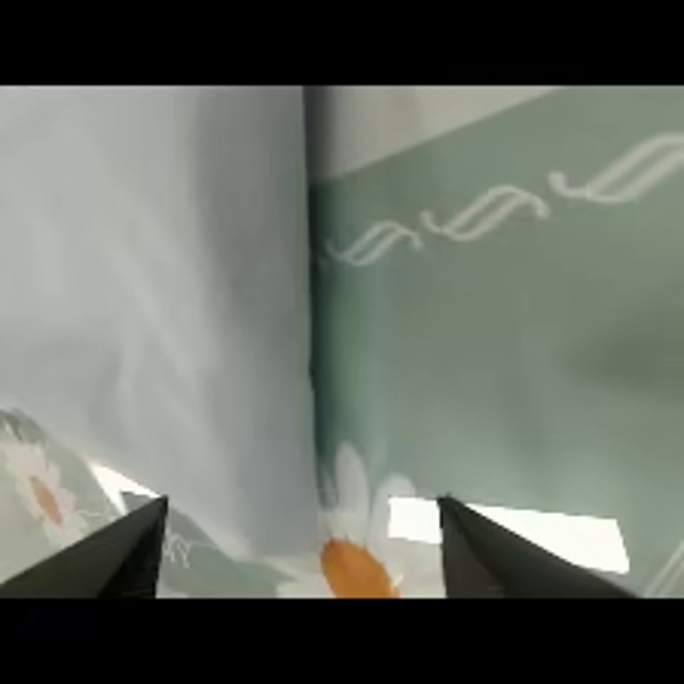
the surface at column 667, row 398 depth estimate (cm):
15
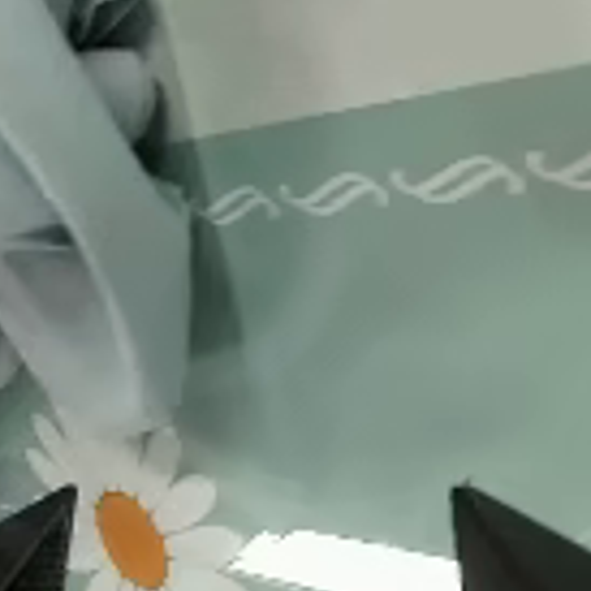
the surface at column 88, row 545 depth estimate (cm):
39
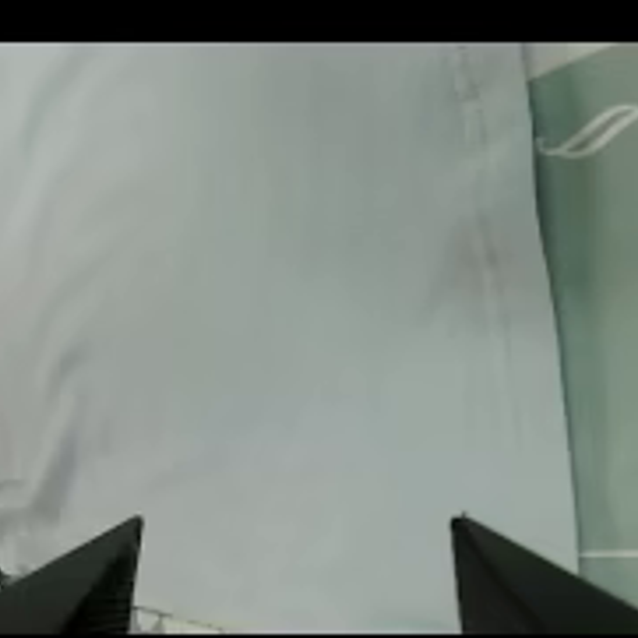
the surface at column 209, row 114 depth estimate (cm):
31
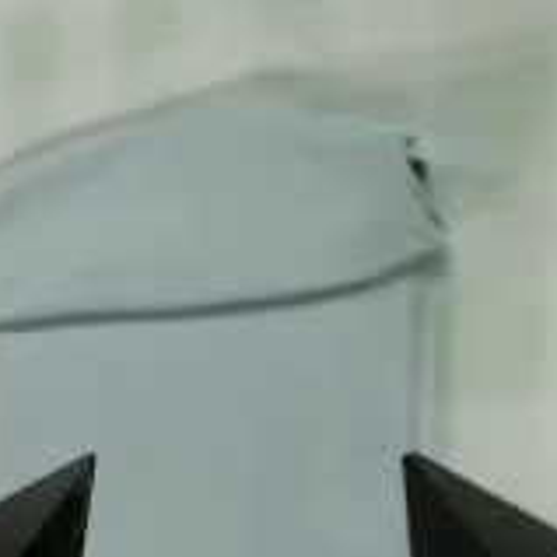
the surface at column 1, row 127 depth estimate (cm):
43
